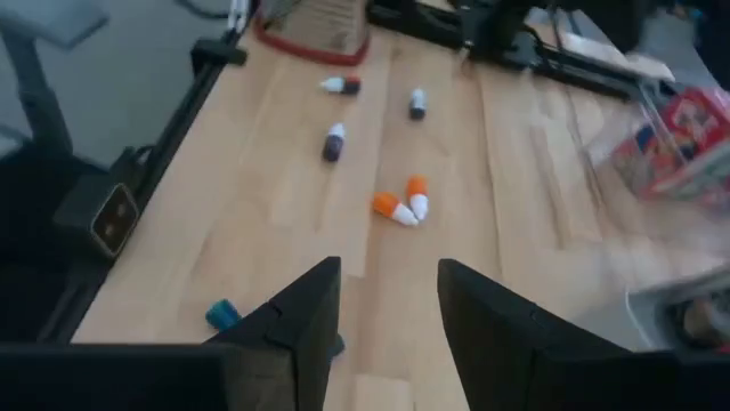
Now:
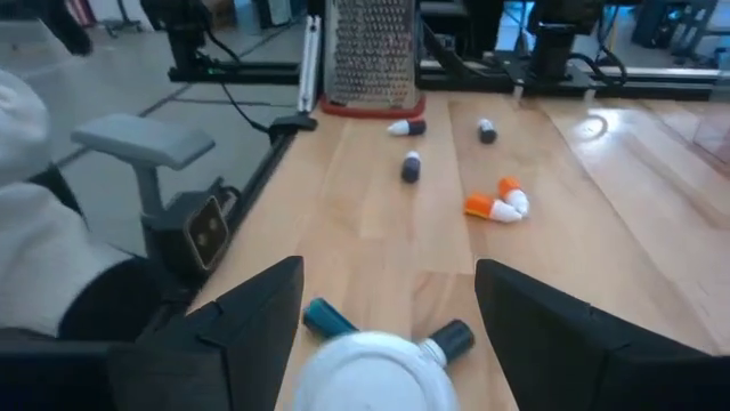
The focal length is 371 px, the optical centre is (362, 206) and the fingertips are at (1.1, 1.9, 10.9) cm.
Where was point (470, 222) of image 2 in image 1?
[374, 218]
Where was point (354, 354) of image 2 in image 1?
out of view
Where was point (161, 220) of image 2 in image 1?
[62, 215]
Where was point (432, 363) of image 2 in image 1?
out of view
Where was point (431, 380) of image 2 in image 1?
out of view
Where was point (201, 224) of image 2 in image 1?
[108, 215]
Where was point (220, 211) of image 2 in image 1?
[128, 194]
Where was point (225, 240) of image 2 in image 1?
[134, 220]
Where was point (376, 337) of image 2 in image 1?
out of view
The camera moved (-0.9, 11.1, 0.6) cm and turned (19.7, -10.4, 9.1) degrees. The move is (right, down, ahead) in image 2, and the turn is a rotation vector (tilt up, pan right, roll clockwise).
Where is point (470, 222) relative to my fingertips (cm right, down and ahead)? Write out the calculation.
Same point in image 1: (374, 218)
Lens distortion: small
With the camera's turn undone = (374, 218) rotated by (-19.7, 10.4, -9.1) degrees = (459, 346)
Shift in y = 346 − 222 = 124 px
Pixels from centre = 346 − 206 = 140 px
Depth = (focal length × move down − pixels from centre × move ahead) / shift = (371 × 11.1 − 140 × 0.6) / 124 = (4118.1 − 84) / 124 = 4034.1 / 124 = 32.5 cm
Right of the camera ≈ 9.6 cm
Down from the camera ≈ 1.3 cm
From the fingertips = (right, down, depth) − fingertips = (9.6, 1.3, 32.5) − (1.1, 1.9, 10.9) = (8.5, -0.6, 21.6) cm
Is that point where the fingertips would close? no
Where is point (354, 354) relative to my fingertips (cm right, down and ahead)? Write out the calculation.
Same point in image 1: out of view, so can't triangulate
Estimated depth ≈ 10.4 cm
Right of the camera = (x − centre x) × depth / focal length = (354 − 362) × 10.4 / 371 = -0.2 cm
Down from the camera = (y − centre y) × depth / focal length = (354 − 206) × 10.4 / 371 = 4.1 cm
From the fingertips = (right, down, depth) − fingertips = (-0.2, 4.1, 10.4) − (1.1, 1.9, 10.9) = (-1.3, 2.2, -0.5) cm
Is that point where the fingertips would close? no
